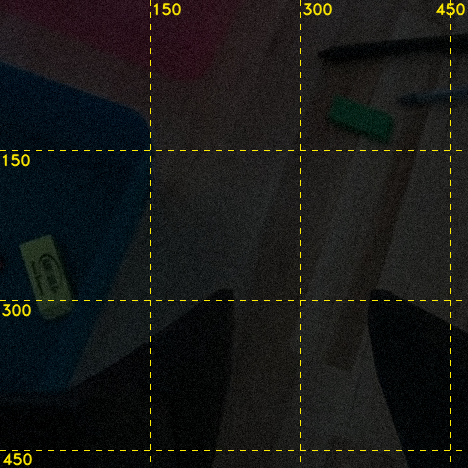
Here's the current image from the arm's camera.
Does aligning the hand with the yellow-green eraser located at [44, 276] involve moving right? No.
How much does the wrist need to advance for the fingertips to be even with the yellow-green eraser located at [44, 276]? 135 millimetres.
